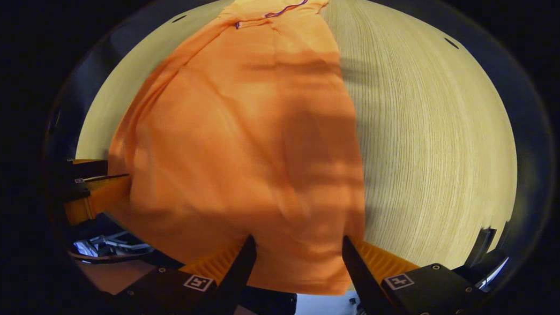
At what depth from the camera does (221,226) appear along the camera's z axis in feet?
0.450

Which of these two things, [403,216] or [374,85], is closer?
[403,216]

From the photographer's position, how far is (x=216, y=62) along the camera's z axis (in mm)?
165

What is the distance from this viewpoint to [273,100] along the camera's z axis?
149 millimetres

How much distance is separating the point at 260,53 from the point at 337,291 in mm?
299

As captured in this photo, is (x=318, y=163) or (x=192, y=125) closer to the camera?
(x=318, y=163)

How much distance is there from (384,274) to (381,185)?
0.087 meters

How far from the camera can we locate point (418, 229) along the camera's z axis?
4.52 inches

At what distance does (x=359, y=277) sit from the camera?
79 millimetres

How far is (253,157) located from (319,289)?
0.157 metres

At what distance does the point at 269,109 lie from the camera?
0.148 metres

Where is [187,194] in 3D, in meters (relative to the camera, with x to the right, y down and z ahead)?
(-0.089, 0.037, 0.144)

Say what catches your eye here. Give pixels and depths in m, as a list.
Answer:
- wooden table [433, 134]: 0.128 m
- orange shirt [240, 134]: 0.146 m

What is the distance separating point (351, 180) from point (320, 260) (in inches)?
3.37

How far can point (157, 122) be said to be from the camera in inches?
6.27

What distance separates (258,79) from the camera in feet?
0.507

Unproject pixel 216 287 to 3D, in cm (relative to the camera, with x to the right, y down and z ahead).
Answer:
(-3.8, 7.9, 6.2)

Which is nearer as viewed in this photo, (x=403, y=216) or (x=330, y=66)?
(x=403, y=216)
